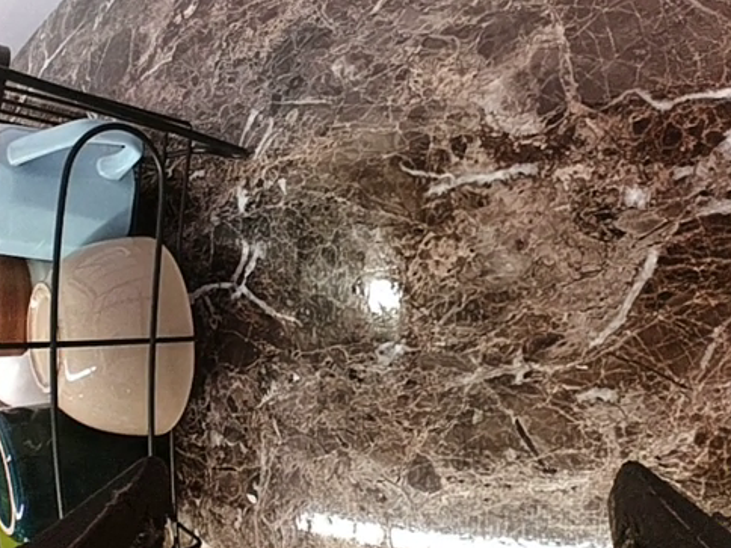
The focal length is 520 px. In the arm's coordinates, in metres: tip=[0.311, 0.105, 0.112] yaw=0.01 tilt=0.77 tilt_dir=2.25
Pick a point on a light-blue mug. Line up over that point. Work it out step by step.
Light-blue mug: at (29, 156)
Spot straight below the gripper: (535, 405)
Error right in the picture ≈ -0.223 m
Error up in the picture ≈ 0.112 m
Picture right, in the arm's axes = (cos(yaw), sin(yaw)) = (cos(0.01), sin(0.01)) = (1.000, 0.010)
Picture up, in the arm's axes = (-sin(yaw), cos(yaw)) = (-0.010, 1.000)
Move = error right · picture right + error up · picture up = -0.223 · (1.000, 0.010) + 0.112 · (-0.010, 1.000) = (-0.224, 0.110) m
Goal = tip + move = (0.311, 0.105) + (-0.224, 0.110) = (0.087, 0.215) m
Distance to move = √((-0.224)² + 0.110²) = 0.250 m
Lined up before moving (within 0.02 m)? 0.250 ≥ 0.02, so no
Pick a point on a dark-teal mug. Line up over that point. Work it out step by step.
Dark-teal mug: at (18, 450)
Spot straight below the gripper: (535, 405)
Error right in the picture ≈ -0.237 m
Error up in the picture ≈ -0.047 m
Picture right, in the arm's axes = (cos(yaw), sin(yaw)) = (cos(0.01), sin(0.01)) = (1.000, 0.010)
Picture up, in the arm's axes = (-sin(yaw), cos(yaw)) = (-0.010, 1.000)
Move = error right · picture right + error up · picture up = -0.237 · (1.000, 0.010) + (-0.047) · (-0.010, 1.000) = (-0.237, -0.049) m
Goal = tip + move = (0.311, 0.105) + (-0.237, -0.049) = (0.074, 0.056) m
Distance to move = √((-0.237)² + (-0.049)²) = 0.242 m
Lined up before moving (within 0.02 m)? 0.242 ≥ 0.02, so no
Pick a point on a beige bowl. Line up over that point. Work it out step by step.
Beige bowl: at (106, 277)
Spot straight below the gripper: (535, 405)
Error right in the picture ≈ -0.186 m
Error up in the picture ≈ 0.050 m
Picture right, in the arm's axes = (cos(yaw), sin(yaw)) = (cos(0.01), sin(0.01)) = (1.000, 0.010)
Picture up, in the arm's axes = (-sin(yaw), cos(yaw)) = (-0.010, 1.000)
Move = error right · picture right + error up · picture up = -0.186 · (1.000, 0.010) + 0.050 · (-0.010, 1.000) = (-0.186, 0.048) m
Goal = tip + move = (0.311, 0.105) + (-0.186, 0.048) = (0.125, 0.153) m
Distance to move = √((-0.186)² + 0.048²) = 0.192 m
Lined up before moving (within 0.02 m)? 0.192 ≥ 0.02, so no
